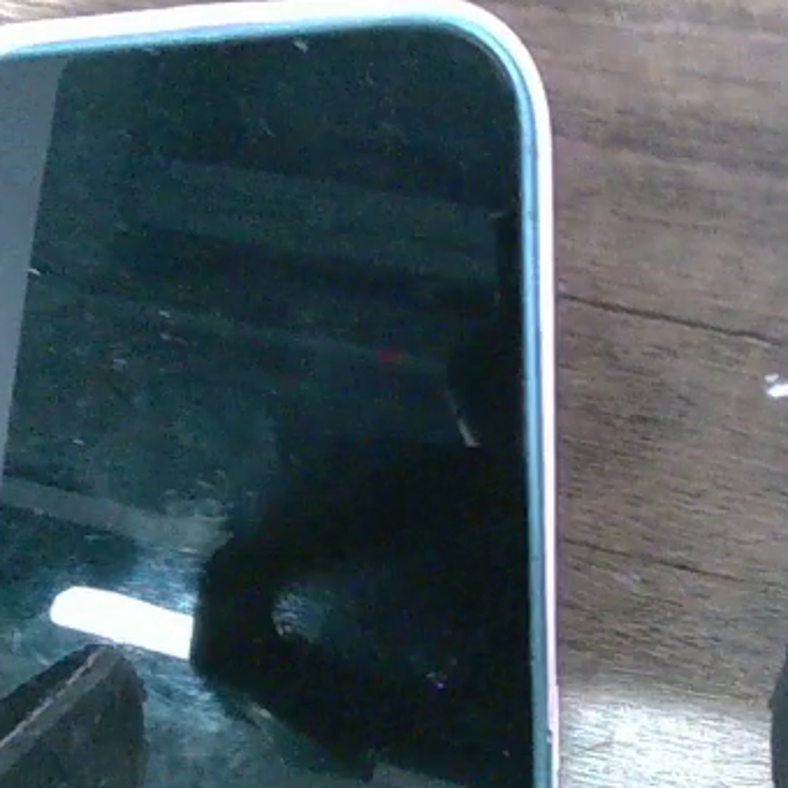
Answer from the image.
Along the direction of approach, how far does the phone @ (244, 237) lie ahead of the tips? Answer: 3.1 cm
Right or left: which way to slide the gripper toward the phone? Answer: left
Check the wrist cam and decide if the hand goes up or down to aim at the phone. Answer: up
